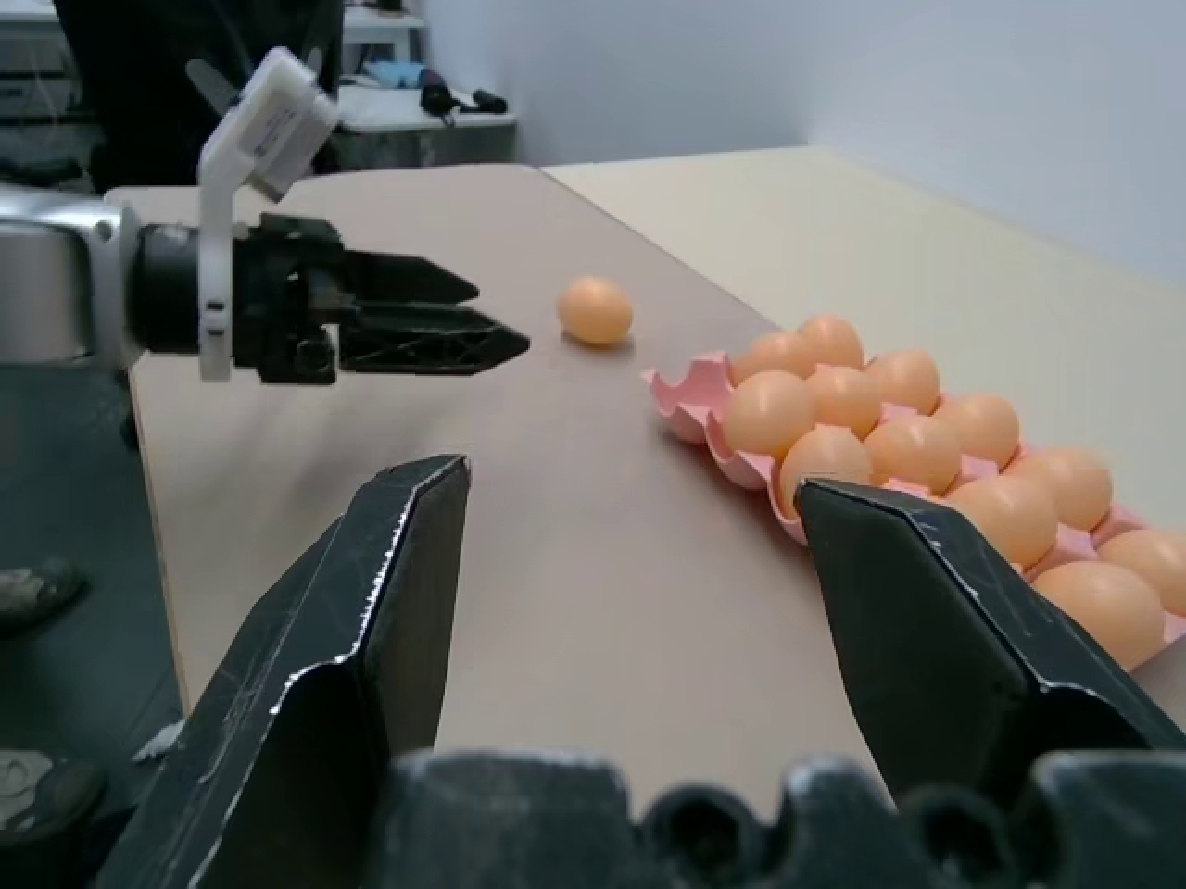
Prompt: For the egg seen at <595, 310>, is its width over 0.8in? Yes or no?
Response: yes

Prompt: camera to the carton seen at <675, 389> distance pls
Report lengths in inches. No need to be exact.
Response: about 15in

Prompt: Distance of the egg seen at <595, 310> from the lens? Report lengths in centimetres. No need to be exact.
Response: about 44cm

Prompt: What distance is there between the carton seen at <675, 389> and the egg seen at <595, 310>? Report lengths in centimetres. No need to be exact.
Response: about 8cm

